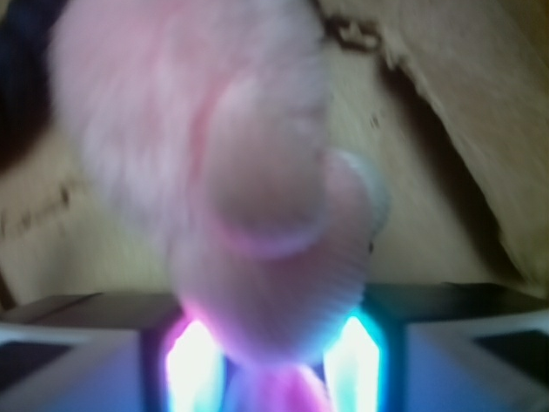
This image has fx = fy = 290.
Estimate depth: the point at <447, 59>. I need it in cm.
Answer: 7.3 cm
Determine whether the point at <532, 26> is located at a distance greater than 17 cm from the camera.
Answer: No
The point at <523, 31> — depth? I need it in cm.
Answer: 7.6 cm
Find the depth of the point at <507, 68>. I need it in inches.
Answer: 3.0 in
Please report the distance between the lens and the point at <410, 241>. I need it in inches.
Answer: 2.8 in
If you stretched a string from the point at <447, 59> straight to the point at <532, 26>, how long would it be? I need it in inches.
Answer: 1.4 in
